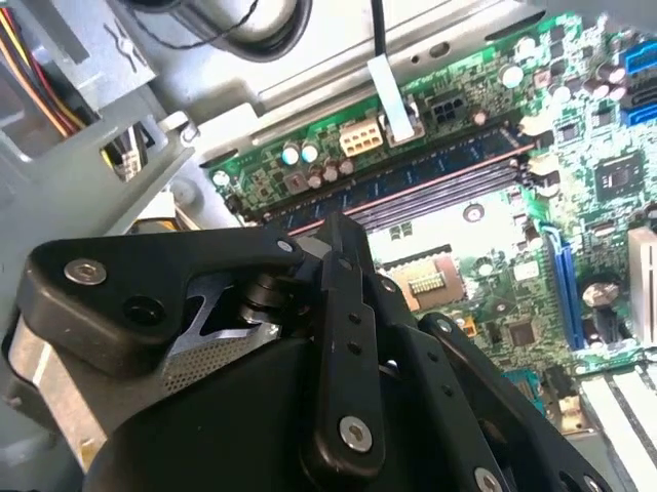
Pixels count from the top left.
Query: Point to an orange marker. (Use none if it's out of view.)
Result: none
Query: Point to any ram, then give the depth in millimeters. (Use none if it's out of view.)
Result: (431, 167), 184 mm
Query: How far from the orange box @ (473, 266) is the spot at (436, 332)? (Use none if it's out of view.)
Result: none
